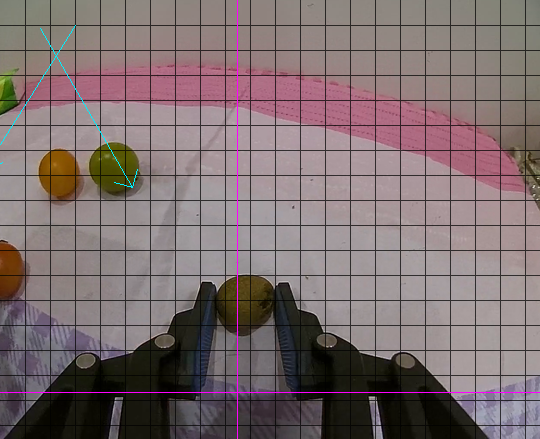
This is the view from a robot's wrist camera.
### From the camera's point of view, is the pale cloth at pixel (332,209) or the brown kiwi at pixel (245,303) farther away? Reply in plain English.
My answer is the pale cloth.

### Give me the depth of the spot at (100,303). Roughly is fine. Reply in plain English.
11 centimetres, roughly.

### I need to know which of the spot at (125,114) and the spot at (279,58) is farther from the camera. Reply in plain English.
It's the spot at (279,58).

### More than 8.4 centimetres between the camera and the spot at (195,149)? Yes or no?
Yes

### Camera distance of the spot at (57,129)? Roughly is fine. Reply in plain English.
Depth: 22 centimetres.

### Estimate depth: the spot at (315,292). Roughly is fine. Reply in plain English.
About 14 centimetres.

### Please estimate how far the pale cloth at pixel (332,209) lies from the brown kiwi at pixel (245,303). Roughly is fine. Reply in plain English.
roughly 10 centimetres

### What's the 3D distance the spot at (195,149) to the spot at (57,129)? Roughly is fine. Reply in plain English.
Just about 18 centimetres.

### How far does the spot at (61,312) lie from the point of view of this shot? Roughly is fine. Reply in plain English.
Close to 10 centimetres.

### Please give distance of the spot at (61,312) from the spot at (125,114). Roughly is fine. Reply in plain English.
That's roughly 22 centimetres.

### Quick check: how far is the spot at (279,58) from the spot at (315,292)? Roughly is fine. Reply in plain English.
Estimated: 35 centimetres.

